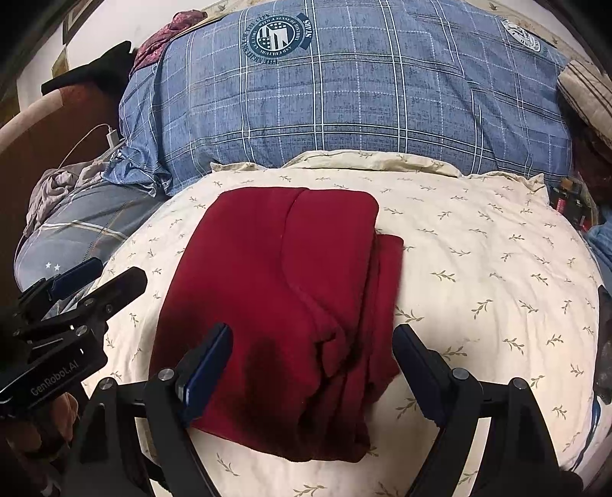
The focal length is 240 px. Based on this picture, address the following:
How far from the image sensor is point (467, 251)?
20.7 cm

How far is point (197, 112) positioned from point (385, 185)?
0.433m

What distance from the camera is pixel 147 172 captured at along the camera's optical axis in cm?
44.7

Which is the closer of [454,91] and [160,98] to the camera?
[454,91]

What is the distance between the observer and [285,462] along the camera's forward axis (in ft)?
0.384

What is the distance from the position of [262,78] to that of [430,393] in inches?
20.46

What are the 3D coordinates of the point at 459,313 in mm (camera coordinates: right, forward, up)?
(124, 163, -44)

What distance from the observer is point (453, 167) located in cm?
34.1

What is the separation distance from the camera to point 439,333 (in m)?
0.159

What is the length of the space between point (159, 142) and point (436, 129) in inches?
24.22

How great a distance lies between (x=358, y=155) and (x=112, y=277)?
1.515ft

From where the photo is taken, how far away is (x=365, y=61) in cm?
30.1

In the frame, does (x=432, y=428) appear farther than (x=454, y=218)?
No

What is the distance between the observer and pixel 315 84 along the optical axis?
0.347 m

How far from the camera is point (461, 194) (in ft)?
0.942

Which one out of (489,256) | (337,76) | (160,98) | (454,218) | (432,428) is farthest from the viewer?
(160,98)

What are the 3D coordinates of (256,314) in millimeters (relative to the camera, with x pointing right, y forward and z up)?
(-34, 144, -35)

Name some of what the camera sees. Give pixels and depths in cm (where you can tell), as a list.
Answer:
- cream leaf-print cushion (477, 260): 19.5 cm
- dark red garment (283, 305)
